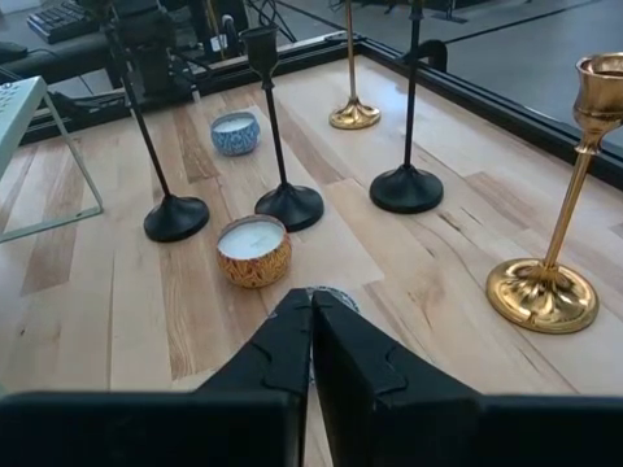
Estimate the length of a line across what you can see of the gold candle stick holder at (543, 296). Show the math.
Real size ≈ 16.2 cm
Edge pixels: (532, 330), (608, 53)
Size in pixels = √((608 − 532)² + (330 − 53)²) = 287 px
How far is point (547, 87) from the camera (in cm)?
232.9
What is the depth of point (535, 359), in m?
0.25
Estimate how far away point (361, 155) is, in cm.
47.7
